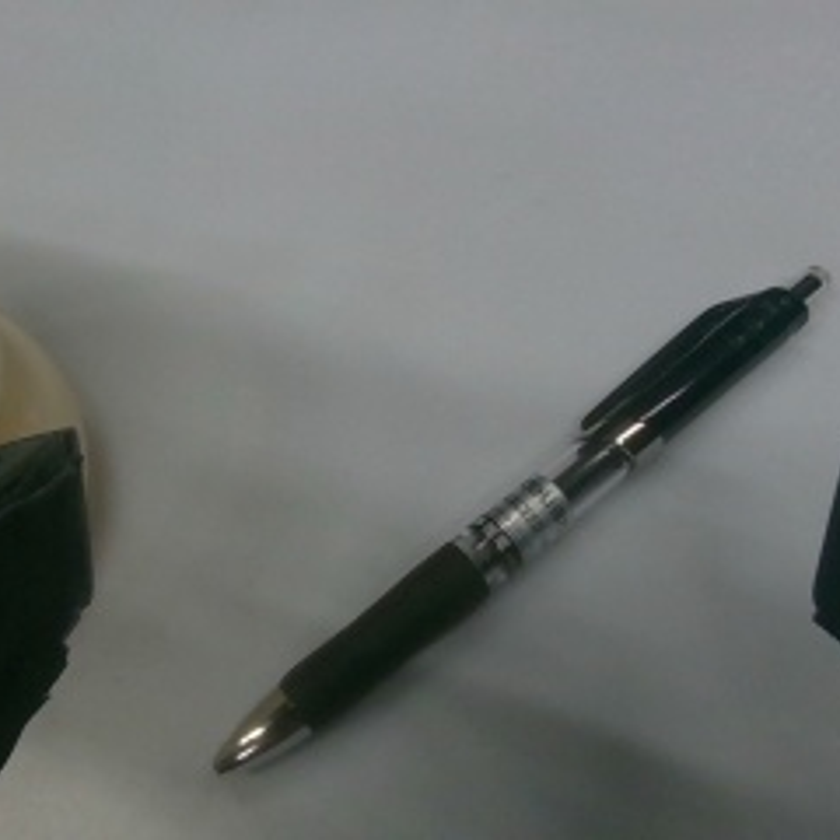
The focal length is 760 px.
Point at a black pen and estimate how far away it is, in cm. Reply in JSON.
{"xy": [526, 516], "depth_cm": 13.6}
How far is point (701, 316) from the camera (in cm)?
15.6
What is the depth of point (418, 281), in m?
0.179
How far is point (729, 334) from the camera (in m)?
0.150
